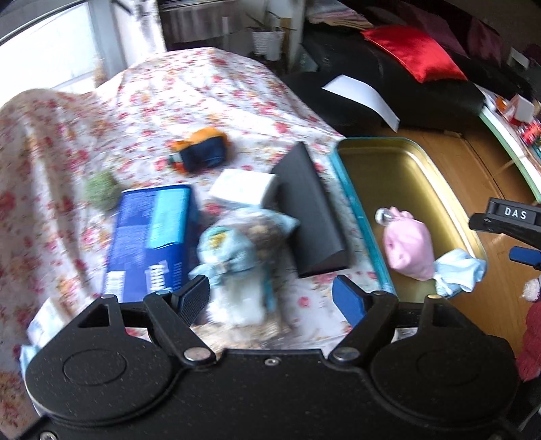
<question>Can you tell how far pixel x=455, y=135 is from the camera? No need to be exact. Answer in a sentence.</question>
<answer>It's about 108 cm away.</answer>
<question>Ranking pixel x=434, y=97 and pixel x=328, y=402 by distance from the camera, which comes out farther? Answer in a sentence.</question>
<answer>Pixel x=434, y=97 lies farther out.</answer>
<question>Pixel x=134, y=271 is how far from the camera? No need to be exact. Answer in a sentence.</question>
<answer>That's 21 cm.</answer>
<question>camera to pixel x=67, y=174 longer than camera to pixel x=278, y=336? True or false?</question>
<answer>true</answer>
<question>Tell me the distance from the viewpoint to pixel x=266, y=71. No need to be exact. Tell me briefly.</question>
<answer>Estimated at 57 cm.</answer>
